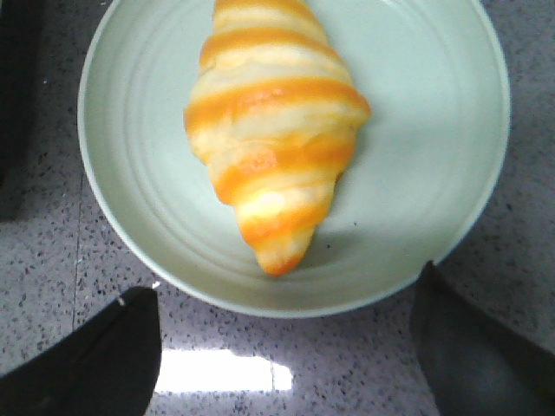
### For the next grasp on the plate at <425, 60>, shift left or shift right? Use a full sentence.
The lateral correction needed for the plate at <425, 60> is to the right.

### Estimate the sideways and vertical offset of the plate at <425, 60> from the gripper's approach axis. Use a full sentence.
To center the plate at <425, 60> on the tool axis, the gripper moves 2.8 inches to the right and 2.4 inches up.

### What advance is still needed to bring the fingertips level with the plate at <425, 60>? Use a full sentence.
In the gripper's forward direction, the gap from the tips to the plate at <425, 60> measures 5.1 inches.

